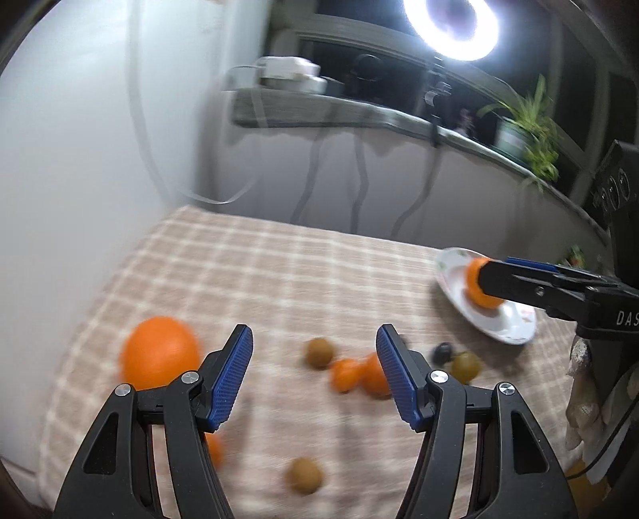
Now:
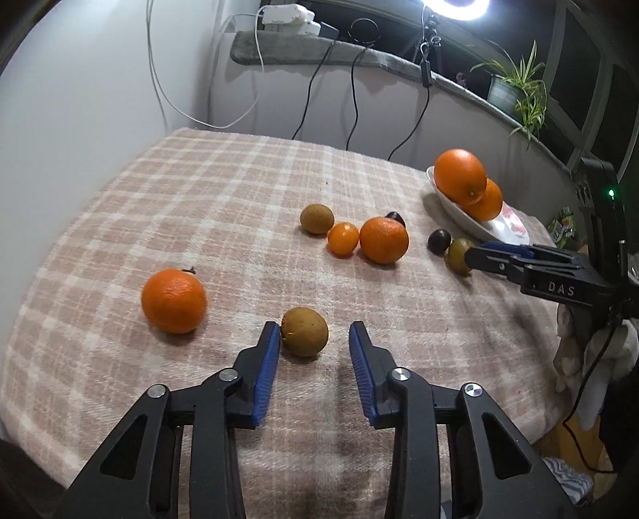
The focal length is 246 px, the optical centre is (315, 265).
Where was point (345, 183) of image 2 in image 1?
[350, 287]
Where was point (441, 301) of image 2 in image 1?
hidden
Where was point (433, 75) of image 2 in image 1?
[443, 131]
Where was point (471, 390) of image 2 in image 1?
on the gripper
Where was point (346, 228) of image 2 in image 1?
[348, 369]
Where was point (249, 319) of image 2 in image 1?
[260, 460]
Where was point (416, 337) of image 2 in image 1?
[406, 463]
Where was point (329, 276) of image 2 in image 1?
[330, 416]
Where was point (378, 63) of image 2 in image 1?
[385, 123]
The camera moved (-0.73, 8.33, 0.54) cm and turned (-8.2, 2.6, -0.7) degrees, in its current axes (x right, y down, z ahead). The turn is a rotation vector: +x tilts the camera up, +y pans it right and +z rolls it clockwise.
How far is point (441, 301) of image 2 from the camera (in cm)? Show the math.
Same point in image 1: hidden, so can't triangulate
Estimated depth ≈ 17.7 cm
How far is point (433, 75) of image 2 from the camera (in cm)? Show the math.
Same point in image 1: (443, 131)
Lens distortion: too large to triangulate
Estimated depth ≈ 36.4 cm
